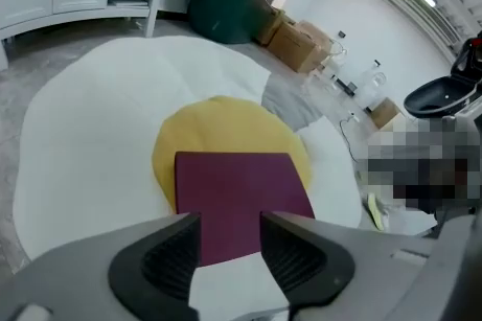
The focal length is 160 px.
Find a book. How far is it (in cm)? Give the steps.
Position in the image: (238, 191)
Endpoints: (227, 152), (256, 252)
Apparent size = sqrt((256 - 227)**2 + (252 - 152)**2) = 104 px
Physical size ~ 14.7 cm
Depth = focal length * physical size / apparent size = 160 * 14.7 / 104 = 22.6 cm
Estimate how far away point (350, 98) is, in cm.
291.4
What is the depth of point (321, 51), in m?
1.779
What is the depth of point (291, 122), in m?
0.507
